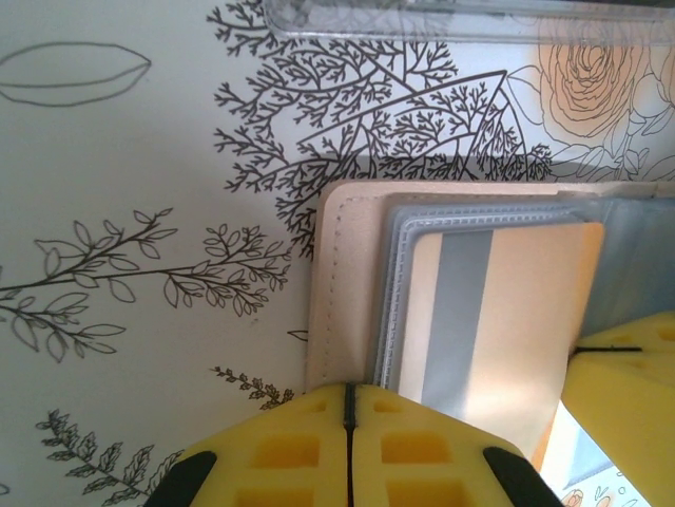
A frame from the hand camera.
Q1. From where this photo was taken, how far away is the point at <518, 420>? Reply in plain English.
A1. It's 107mm away.

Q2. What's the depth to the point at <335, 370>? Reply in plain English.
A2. 88mm, roughly.

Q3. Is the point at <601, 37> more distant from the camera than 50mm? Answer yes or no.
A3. yes

